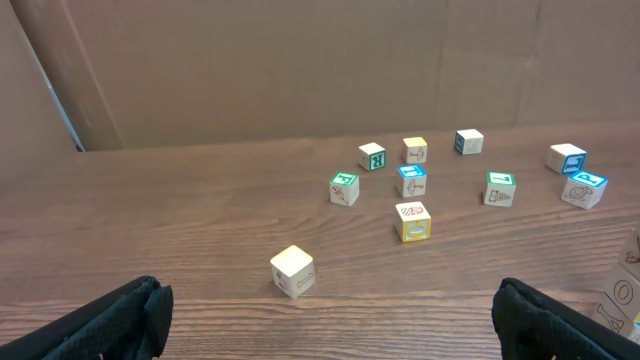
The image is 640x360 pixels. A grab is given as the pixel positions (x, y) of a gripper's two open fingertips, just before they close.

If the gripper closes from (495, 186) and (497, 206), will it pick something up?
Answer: Yes

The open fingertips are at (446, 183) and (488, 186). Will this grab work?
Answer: No

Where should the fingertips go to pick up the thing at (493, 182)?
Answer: [[475, 193], [518, 198]]

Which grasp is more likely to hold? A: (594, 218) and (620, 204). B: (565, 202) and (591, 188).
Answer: B

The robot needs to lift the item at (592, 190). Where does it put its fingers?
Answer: [[552, 195], [611, 199]]

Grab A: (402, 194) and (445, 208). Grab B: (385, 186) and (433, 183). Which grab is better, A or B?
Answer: B

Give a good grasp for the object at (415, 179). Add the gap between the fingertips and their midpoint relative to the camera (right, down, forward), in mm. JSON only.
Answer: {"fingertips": [[390, 189], [430, 185]], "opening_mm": 53, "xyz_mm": [119, 8, 434]}

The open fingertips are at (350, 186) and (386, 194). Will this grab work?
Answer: No

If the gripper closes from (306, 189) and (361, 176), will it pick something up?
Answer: No

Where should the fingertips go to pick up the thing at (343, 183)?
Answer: [[327, 190], [363, 199]]

